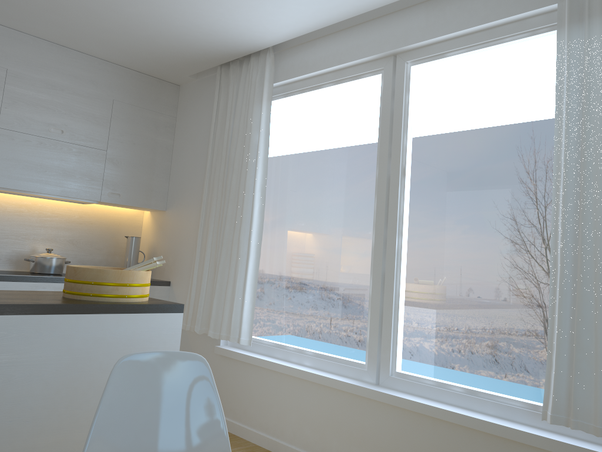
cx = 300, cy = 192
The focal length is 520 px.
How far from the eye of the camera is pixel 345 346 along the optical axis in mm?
3106

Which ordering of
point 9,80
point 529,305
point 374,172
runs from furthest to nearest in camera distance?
point 9,80 > point 374,172 > point 529,305

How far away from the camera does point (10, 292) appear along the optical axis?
7.57ft

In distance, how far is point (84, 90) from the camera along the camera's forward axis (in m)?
4.13

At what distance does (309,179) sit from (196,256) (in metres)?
1.16

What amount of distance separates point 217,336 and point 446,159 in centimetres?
198

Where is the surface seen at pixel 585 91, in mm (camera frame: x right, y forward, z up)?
(1203, 2201, 429)

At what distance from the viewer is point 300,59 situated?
3.65 metres

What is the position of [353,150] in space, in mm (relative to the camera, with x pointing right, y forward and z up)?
(330, 3299, 267)

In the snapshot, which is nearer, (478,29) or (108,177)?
(478,29)

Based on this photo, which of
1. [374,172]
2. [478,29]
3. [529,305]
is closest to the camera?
[529,305]

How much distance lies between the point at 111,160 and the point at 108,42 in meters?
0.95

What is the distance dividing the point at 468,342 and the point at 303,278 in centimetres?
120

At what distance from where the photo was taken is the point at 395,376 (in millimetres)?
2817

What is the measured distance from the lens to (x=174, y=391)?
145cm

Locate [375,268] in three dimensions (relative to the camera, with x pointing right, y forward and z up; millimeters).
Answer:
(432, 2999, -435)

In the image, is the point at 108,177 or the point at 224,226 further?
the point at 108,177

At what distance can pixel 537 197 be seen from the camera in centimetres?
245

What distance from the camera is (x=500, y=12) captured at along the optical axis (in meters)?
2.63

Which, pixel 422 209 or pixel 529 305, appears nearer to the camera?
pixel 529 305

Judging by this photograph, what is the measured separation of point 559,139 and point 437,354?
4.00 ft

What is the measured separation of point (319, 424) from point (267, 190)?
1613mm

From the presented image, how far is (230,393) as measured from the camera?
3.64 m
